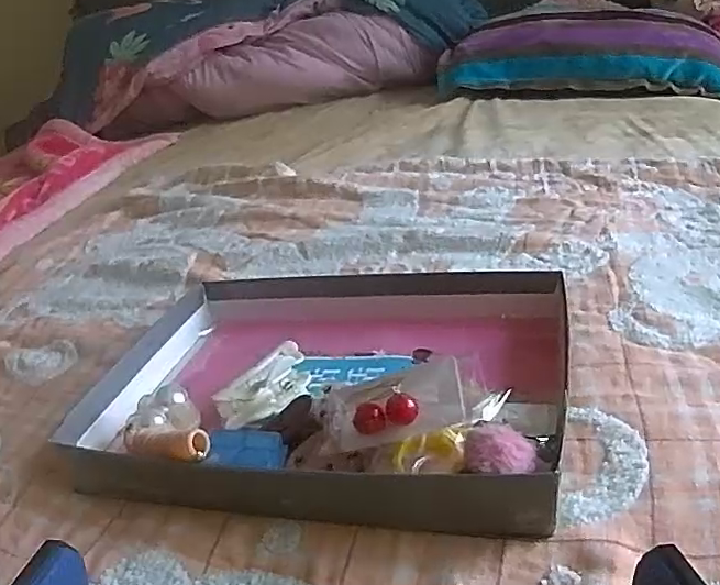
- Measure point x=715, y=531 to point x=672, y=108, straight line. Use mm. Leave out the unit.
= 997
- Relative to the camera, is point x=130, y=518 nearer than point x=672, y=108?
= Yes
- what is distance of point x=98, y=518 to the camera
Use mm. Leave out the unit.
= 367
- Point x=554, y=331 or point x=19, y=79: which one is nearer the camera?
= point x=554, y=331
